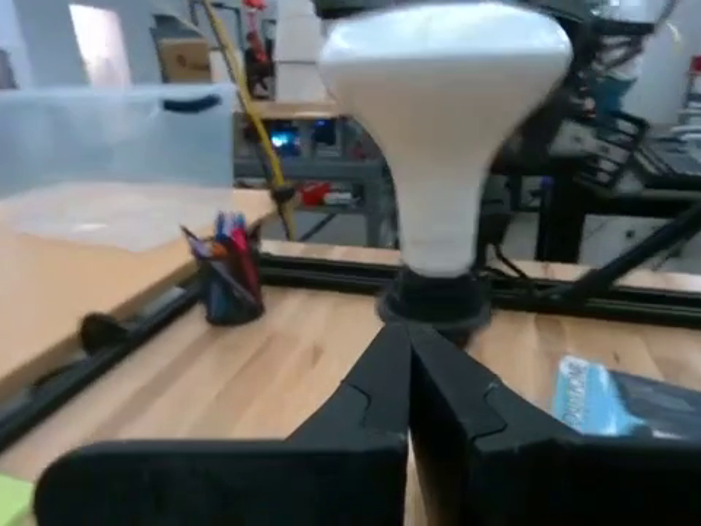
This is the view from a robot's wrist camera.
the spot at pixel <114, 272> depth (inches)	29.5
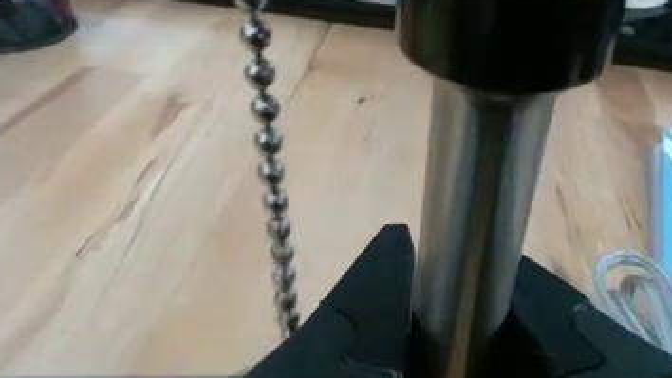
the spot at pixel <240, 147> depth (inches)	12.6
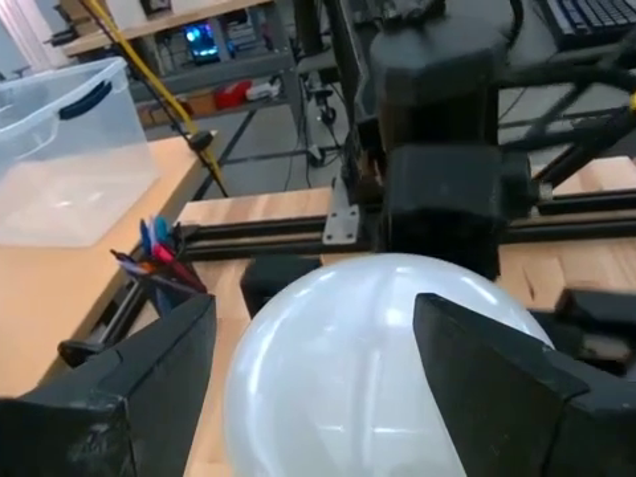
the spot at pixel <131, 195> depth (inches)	32.8
